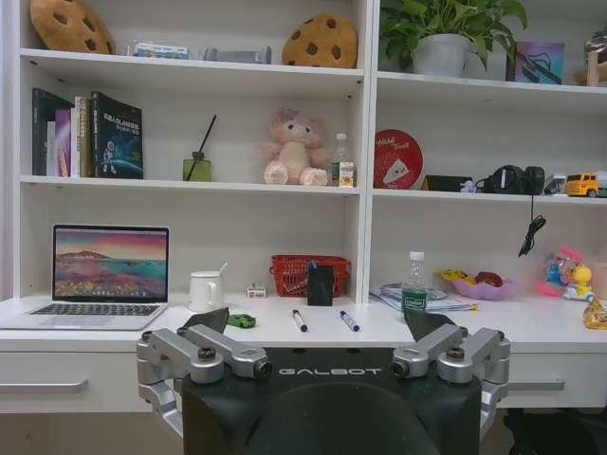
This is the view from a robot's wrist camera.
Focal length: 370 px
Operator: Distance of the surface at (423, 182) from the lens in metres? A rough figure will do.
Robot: 1.3 meters
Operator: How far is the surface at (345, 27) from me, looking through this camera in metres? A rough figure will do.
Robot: 1.1 meters
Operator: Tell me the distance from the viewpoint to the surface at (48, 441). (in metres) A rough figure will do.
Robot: 1.2 meters
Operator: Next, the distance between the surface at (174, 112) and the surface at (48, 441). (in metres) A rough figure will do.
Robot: 1.1 meters
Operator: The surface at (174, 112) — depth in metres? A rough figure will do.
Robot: 1.2 meters
